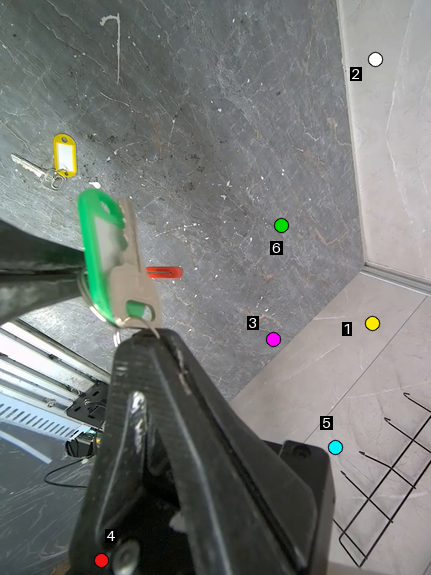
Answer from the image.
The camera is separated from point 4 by 8cm.
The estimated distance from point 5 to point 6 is 54cm.
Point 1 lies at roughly 74cm from the camera.
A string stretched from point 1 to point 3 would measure 30cm.
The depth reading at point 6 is 54cm.
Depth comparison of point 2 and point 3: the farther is point 3.
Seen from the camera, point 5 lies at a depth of 59cm.
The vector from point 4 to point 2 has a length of 71cm.
